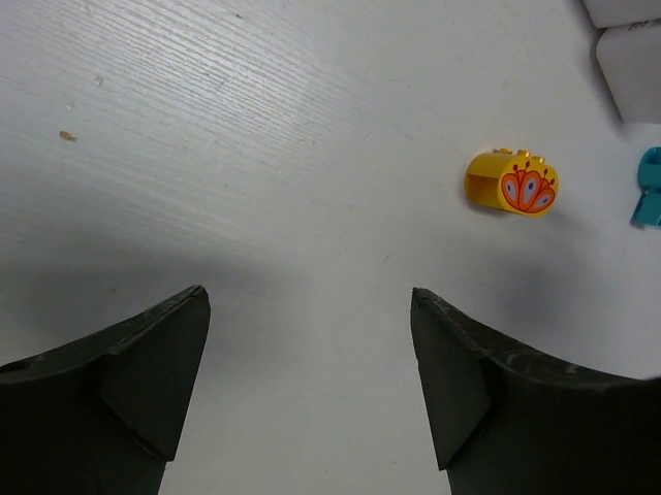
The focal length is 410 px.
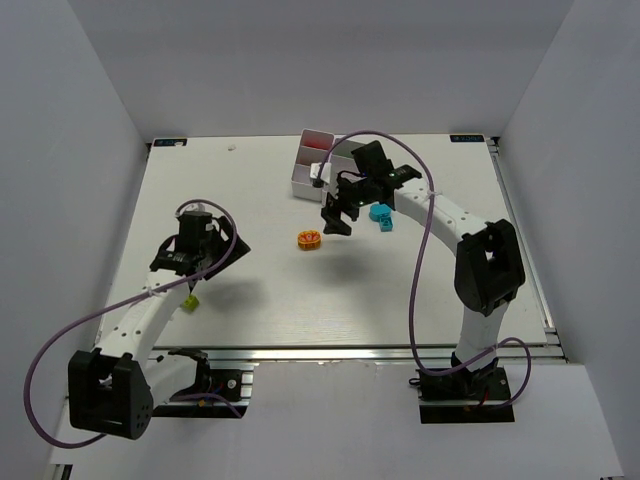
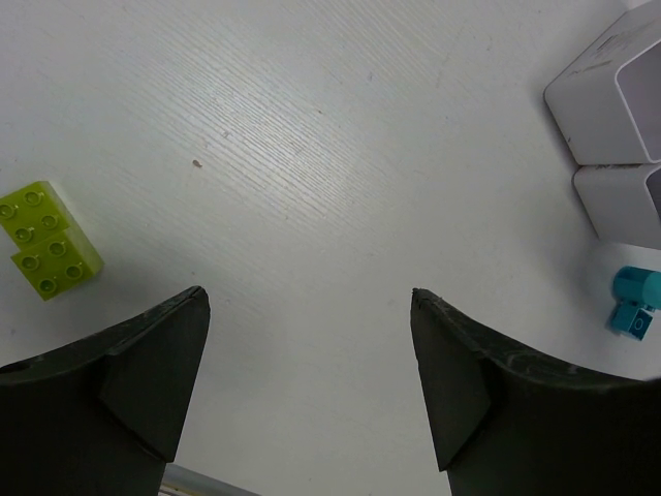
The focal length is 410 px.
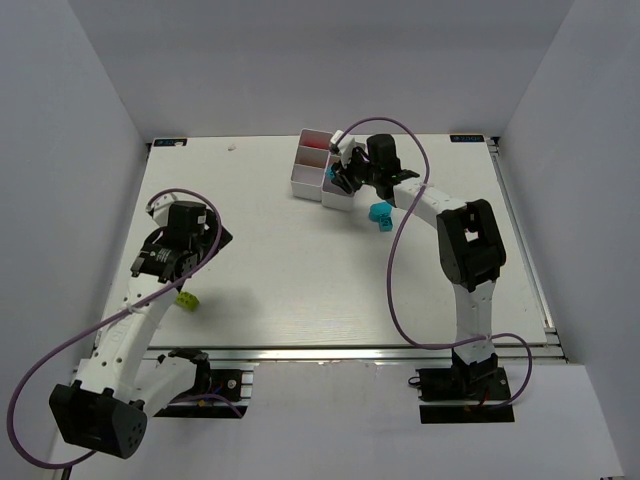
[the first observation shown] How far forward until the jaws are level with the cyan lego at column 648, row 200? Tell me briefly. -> It's 0.210 meters.
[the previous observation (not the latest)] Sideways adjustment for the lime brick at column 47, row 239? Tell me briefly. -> About 0.153 meters to the left.
